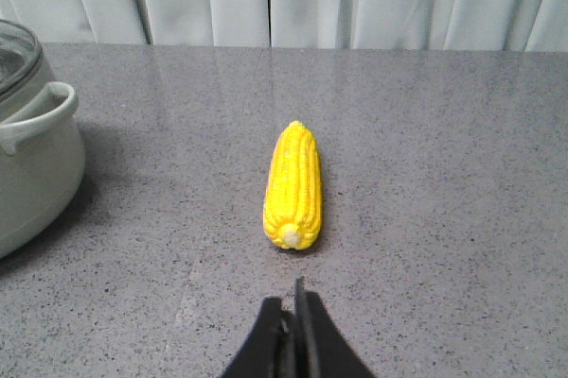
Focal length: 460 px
Pointing the fingers straight at the pot handle near <20, 128> calls for a shift of 7.5 inches to the left and 0.1 inches up.
Distance from the claw tips to the corn near <293, 191> is estimated at 10.8 inches.
Ignoring sideways offset, the pot handle near <20, 128> is ahead of the fingertips along the gripper's pointing direction by 9.1 inches.
